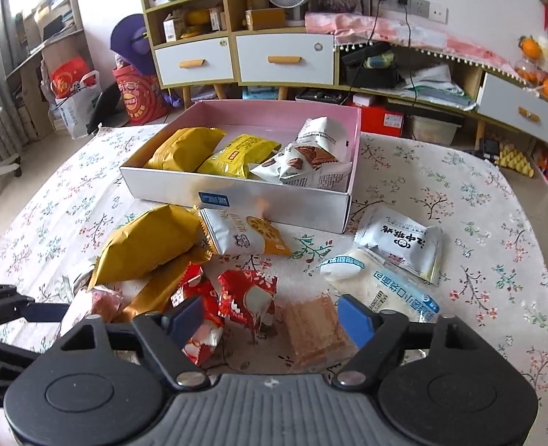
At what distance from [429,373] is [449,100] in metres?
1.035

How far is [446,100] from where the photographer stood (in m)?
0.758

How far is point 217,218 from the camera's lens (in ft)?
0.647

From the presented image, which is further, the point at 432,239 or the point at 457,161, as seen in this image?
the point at 457,161

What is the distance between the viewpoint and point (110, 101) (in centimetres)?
124.5

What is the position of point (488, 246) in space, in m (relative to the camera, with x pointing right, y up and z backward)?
(0.223, -0.021, -0.217)

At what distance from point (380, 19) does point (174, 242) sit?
3.344 ft

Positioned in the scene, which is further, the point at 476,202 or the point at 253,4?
the point at 253,4

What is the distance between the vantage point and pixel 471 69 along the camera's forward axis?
685mm

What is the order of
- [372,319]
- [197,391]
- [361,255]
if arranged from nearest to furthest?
[197,391], [372,319], [361,255]

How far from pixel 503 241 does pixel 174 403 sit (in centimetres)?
32.4

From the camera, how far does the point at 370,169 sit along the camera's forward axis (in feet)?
1.024

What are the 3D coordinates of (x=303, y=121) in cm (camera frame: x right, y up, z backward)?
(4.2, 14.6, -37.2)

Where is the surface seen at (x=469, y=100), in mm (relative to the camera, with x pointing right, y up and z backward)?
(713, 456, -729)

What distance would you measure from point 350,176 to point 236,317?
0.167 m

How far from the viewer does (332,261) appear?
7.69 inches

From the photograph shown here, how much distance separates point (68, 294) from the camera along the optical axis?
0.213m

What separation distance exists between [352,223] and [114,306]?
219 millimetres

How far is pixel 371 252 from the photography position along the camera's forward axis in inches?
7.86

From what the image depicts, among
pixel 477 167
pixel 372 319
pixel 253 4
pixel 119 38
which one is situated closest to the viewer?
pixel 372 319

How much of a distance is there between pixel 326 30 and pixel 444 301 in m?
0.923

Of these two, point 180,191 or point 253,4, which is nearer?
point 180,191

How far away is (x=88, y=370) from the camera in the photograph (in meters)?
0.048
